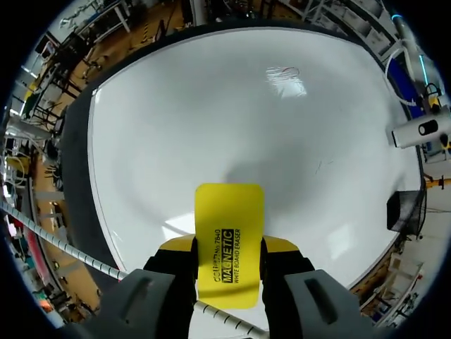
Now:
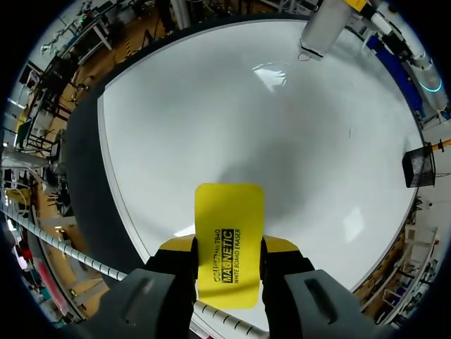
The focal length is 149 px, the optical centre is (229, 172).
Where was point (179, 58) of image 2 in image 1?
[159, 68]
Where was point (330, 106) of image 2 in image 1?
[301, 134]
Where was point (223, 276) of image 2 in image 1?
moved
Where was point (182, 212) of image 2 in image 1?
[135, 215]
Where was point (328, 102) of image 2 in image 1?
[301, 129]
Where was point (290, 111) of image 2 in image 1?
[247, 138]
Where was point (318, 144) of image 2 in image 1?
[270, 176]
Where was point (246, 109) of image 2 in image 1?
[201, 132]
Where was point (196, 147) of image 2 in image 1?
[152, 163]
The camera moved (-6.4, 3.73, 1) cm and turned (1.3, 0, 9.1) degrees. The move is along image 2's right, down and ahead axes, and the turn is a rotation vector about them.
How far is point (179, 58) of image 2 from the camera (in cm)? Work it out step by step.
In image 1: (159, 68)
Lens distortion: too large to triangulate
Depth ≈ 18.6 cm
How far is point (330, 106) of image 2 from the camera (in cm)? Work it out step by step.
In image 1: (301, 134)
Lens distortion: too large to triangulate
Depth ≈ 17.0 cm
